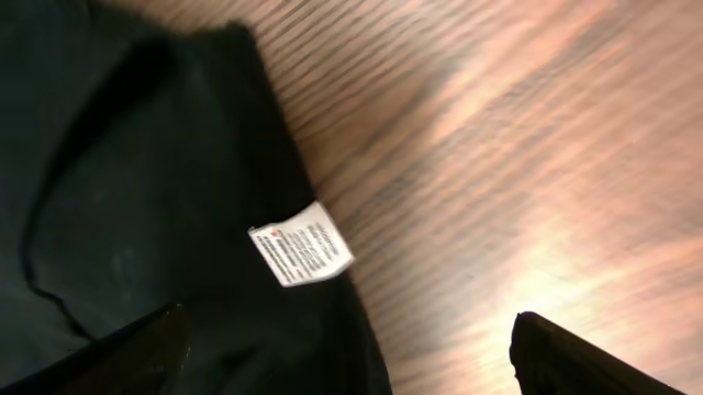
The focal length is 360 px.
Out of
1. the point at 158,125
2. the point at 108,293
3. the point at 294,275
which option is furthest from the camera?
the point at 108,293

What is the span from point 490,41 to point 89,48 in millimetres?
161

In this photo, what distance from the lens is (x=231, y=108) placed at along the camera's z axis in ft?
0.48

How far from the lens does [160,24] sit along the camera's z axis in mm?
143

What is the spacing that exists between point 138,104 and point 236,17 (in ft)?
0.18

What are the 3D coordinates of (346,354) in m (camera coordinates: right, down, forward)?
(-0.003, 0.082, 0.186)

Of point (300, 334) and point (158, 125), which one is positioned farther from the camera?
point (300, 334)

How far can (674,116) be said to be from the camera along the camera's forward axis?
0.14 meters

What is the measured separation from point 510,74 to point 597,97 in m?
0.04

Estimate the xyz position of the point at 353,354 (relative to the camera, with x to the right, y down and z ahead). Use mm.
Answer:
(0, 82, 186)

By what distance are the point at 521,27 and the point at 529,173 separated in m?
0.06

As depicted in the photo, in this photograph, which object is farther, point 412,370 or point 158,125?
point 412,370

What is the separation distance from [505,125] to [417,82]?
0.130 ft

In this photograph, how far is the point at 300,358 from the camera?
0.19 meters

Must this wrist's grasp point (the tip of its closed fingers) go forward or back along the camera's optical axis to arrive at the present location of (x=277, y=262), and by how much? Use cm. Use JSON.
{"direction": "forward", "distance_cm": 3.3}

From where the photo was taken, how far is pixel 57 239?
174mm

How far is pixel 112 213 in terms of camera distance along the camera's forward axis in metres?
0.17

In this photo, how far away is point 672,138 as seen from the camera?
0.14 m

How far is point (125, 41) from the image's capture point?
14.3cm

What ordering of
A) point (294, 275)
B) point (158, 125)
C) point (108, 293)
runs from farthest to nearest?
point (108, 293), point (158, 125), point (294, 275)

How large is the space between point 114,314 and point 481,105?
207 millimetres

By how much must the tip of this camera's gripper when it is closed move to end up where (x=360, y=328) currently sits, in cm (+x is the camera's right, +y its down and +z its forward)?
(0.5, 3.3, 8.6)

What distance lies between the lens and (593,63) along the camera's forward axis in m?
0.13

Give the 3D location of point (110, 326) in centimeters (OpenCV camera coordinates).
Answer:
(-13.0, 6.9, 18.9)

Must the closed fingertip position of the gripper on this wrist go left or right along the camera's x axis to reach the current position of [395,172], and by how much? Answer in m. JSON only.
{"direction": "right", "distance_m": 0.020}

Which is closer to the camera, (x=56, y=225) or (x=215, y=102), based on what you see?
(x=215, y=102)

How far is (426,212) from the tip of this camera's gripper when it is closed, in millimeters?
78
